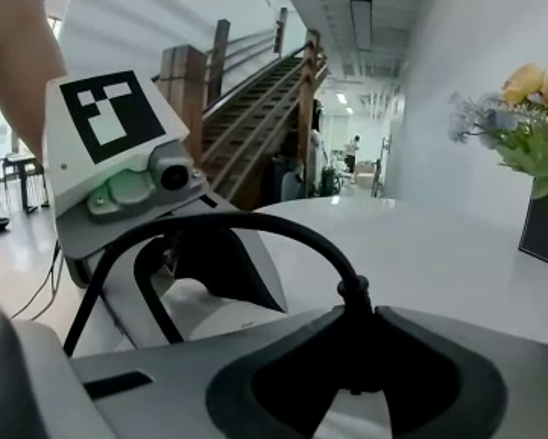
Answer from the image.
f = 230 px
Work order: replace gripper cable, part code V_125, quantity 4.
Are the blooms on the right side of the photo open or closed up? Open
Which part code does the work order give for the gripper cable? The part code for the gripper cable is V_125.
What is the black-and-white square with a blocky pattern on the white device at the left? A fiducial marker
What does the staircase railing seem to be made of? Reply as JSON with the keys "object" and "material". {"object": "staircase railing", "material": "wood"}
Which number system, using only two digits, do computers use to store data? Binary
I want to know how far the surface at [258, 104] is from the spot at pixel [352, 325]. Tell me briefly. It comes to 2.07m.
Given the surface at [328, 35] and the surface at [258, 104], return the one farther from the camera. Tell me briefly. The surface at [328, 35] is farther.
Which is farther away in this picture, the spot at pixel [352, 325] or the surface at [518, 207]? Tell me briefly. I think the surface at [518, 207].
